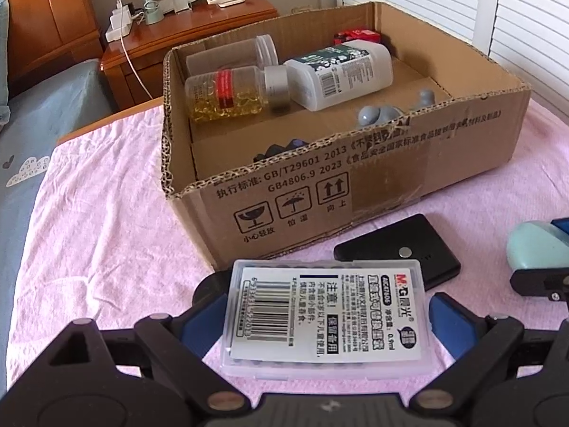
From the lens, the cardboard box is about 0.19 m away.
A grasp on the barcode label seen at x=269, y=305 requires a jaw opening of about 0.02 m.
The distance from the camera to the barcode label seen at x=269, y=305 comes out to 0.14 m.
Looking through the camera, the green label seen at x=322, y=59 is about 0.29 m away.
